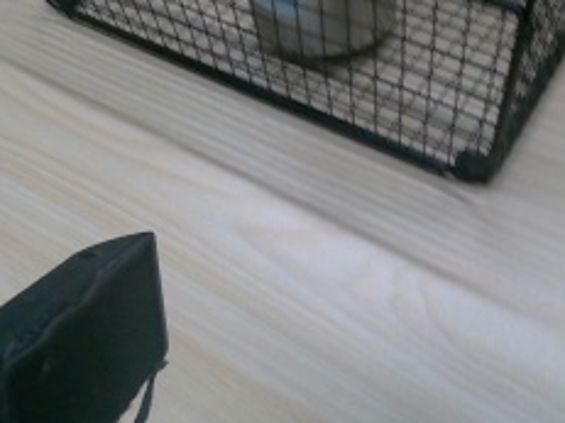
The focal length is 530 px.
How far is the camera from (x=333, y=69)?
0.309m

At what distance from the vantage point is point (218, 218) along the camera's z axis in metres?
0.262

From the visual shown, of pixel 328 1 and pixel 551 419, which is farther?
pixel 328 1

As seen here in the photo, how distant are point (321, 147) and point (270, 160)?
0.089 feet

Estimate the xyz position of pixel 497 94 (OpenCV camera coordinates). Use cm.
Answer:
(12.0, -6.6, 28.1)

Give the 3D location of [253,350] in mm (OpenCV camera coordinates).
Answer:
(-11, 57, 220)

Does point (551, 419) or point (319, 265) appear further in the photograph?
point (319, 265)

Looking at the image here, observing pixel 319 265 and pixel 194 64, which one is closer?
pixel 319 265

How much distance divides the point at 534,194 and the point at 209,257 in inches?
6.19

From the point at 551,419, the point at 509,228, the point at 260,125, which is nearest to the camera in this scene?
the point at 551,419

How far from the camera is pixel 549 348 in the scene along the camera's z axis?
0.199 metres

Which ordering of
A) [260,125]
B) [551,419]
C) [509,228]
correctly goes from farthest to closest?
[260,125], [509,228], [551,419]

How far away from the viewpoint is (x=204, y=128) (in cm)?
29.9

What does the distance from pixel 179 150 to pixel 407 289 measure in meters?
0.142

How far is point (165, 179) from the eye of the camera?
28.1 cm

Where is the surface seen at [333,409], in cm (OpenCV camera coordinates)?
(2.0, 7.5, 20.1)

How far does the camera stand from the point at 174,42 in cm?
34.4

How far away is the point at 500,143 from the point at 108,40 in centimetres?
25.3

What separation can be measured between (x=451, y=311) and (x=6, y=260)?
0.203 m

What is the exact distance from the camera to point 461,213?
0.796 feet

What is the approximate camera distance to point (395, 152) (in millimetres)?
264

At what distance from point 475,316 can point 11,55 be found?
0.320 metres

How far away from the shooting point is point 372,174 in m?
0.264
